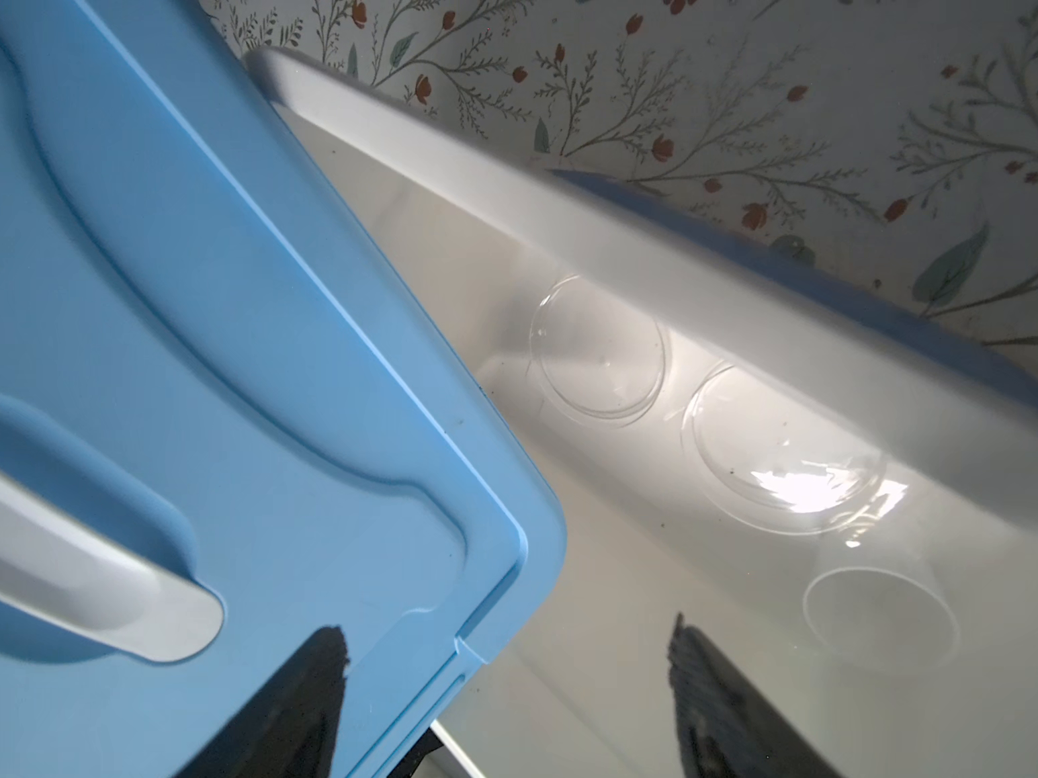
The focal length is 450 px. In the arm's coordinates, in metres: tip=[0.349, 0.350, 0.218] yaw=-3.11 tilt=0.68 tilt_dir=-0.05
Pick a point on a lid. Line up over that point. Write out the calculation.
Lid: pixel (165, 279)
Where the gripper would land: (741, 362)
Offset right in the image: about -0.090 m
Offset up in the image: about 0.064 m
Image right, in the arm's axes = (cos(yaw), sin(yaw)) = (cos(-3.11), sin(-3.11)) = (-1.000, -0.032)
Image up, in the arm's axes = (-sin(yaw), cos(yaw)) = (0.032, -1.000)
Move = offset right * image right + offset up * image up = -0.090 * (-1.000, -0.032) + 0.064 * (0.032, -1.000) = (0.092, -0.061) m
Goal = tip + move = (0.349, 0.350) + (0.092, -0.061) = (0.441, 0.289) m
Distance to move = sqrt(0.092^2 + (-0.061)^2) = 0.110 m
Lined up to begin with (within 0.02 m)? 0.110 >= 0.02, so no
